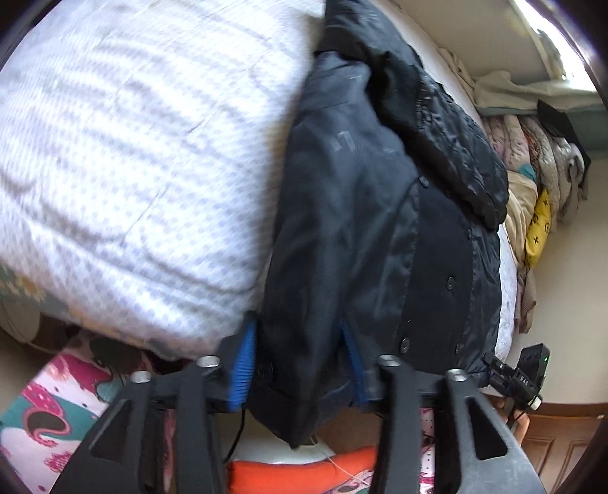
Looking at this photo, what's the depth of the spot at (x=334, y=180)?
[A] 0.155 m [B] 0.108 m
B
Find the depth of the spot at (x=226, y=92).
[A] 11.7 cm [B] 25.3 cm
A
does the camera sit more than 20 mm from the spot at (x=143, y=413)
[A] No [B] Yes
B
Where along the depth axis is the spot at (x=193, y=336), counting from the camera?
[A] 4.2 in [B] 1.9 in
A
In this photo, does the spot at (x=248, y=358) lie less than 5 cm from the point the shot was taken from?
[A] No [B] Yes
A
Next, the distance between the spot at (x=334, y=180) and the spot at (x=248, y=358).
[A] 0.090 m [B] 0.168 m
A
